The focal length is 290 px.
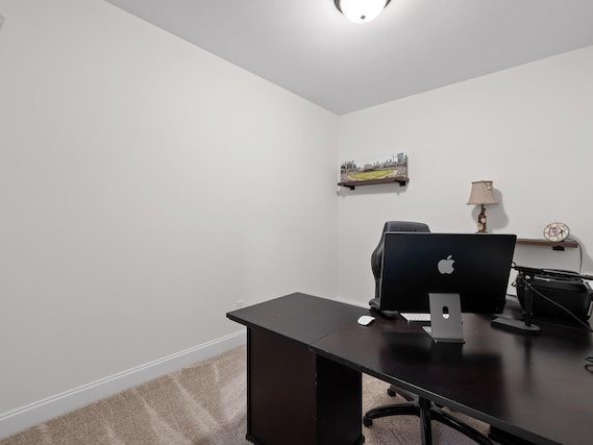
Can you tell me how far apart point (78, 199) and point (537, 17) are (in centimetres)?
338

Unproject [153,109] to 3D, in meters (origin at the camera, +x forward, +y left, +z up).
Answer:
(2.23, 1.08, 0.86)

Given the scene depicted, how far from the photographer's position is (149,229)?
222 centimetres

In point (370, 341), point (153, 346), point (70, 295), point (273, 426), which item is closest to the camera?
point (370, 341)

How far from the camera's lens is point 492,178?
287 cm

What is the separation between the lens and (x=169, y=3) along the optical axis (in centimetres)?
198

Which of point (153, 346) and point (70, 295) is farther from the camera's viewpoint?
point (153, 346)

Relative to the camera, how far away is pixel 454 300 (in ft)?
3.99

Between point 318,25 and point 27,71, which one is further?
point 318,25

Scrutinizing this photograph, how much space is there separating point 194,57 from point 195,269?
1790mm

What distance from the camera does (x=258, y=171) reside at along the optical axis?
9.83 ft

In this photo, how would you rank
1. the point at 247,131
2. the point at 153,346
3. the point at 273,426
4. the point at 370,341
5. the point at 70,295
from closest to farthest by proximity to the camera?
the point at 370,341 < the point at 273,426 < the point at 70,295 < the point at 153,346 < the point at 247,131

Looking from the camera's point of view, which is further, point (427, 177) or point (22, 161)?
point (427, 177)

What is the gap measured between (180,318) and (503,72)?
146 inches

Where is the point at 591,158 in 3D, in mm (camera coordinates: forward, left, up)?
(2405, -2456, 529)

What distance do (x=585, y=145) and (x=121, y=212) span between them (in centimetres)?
373

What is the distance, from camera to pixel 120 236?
6.80ft

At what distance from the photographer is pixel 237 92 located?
2793 millimetres

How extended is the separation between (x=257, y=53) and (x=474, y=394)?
9.06 ft

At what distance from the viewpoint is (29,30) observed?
1.70 meters

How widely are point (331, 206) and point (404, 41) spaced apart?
2078mm

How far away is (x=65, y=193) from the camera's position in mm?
1836

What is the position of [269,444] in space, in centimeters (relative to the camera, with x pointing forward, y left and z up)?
(150, 14, -114)
